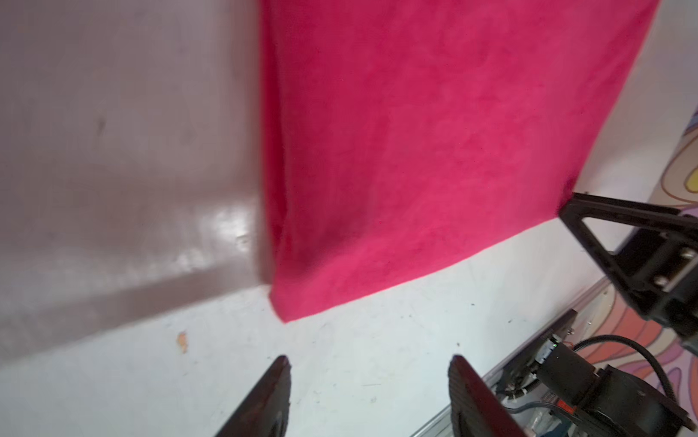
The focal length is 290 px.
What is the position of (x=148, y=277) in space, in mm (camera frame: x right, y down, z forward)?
(-61, 17, 93)

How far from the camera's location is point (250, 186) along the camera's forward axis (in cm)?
9.6

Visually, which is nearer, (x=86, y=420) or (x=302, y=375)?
(x=86, y=420)

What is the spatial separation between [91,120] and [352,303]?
0.116 m

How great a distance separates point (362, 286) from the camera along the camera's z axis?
0.444ft

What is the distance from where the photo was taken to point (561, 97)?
5.33 inches

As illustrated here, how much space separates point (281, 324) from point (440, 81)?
0.367 feet

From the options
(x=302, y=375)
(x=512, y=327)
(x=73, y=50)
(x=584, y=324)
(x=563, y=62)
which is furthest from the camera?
(x=584, y=324)

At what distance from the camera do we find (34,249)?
76 millimetres

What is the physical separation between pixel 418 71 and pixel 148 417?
151 millimetres

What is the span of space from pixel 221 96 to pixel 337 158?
0.036 metres

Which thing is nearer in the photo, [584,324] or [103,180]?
[103,180]

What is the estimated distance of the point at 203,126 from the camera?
8.2 centimetres

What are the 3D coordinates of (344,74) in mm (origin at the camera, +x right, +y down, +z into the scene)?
(-1, -39, 82)

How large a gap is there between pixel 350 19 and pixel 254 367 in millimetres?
132

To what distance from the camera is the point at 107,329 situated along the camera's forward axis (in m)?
0.094

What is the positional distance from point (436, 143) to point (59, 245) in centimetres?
11.6

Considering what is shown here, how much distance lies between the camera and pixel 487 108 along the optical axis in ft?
0.368

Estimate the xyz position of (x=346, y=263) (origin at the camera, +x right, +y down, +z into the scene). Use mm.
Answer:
(0, 17, 120)

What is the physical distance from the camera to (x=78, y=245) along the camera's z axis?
0.264 feet

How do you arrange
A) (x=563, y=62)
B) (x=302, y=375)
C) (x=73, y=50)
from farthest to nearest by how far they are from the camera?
(x=302, y=375) → (x=563, y=62) → (x=73, y=50)

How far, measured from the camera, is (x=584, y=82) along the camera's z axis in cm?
14.2

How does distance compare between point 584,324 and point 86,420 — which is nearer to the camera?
point 86,420
